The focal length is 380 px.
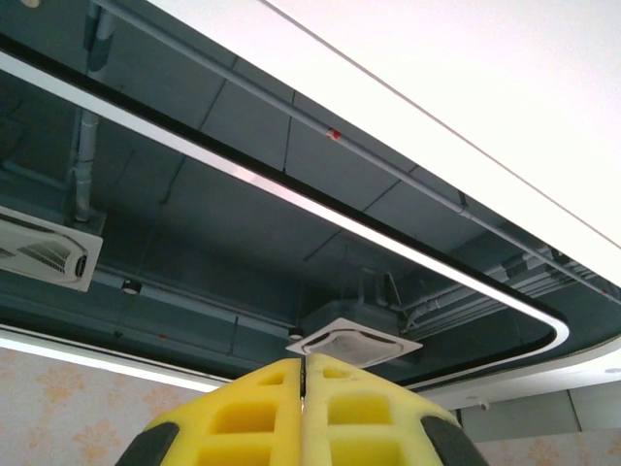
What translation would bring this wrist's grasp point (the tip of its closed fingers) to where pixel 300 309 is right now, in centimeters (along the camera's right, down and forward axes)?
(-5.6, 72.4, 376.4)

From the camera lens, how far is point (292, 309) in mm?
3896

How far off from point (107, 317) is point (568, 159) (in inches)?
138.36

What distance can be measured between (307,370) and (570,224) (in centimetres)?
224.2

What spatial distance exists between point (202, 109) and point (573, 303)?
10.019ft

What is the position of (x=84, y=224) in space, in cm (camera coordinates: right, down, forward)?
(-139.6, -5.8, 239.5)

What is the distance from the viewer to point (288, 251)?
11.733 ft

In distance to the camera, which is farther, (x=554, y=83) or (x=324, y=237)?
(x=324, y=237)

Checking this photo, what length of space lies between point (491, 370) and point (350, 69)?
3310mm

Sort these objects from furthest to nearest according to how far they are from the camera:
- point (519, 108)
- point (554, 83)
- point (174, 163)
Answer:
point (174, 163)
point (519, 108)
point (554, 83)

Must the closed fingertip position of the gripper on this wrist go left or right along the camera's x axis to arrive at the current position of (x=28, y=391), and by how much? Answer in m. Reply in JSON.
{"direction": "left", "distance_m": 0.371}

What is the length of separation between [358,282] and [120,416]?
9.857 feet

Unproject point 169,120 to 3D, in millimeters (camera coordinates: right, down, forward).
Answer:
(-560, -464, 1560)

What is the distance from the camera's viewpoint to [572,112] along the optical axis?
4.591 ft

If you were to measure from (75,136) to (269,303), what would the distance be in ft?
7.722

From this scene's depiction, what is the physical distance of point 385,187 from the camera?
2753 millimetres

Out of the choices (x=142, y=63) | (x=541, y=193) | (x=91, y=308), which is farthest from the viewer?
(x=91, y=308)

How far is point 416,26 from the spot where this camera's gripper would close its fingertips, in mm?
1332

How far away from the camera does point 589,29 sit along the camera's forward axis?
116.9cm

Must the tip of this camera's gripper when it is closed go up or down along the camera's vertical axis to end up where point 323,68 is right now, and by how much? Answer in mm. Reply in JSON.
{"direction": "up", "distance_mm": 598}

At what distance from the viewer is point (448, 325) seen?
3.461 meters

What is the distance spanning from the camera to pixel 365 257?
11.806ft

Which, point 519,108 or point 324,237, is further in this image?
point 324,237

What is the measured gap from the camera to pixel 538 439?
0.708m

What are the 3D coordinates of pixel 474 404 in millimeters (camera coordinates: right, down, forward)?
(1963, 1977, 4393)

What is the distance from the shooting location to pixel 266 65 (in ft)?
4.249

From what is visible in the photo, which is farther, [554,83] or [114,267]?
[114,267]
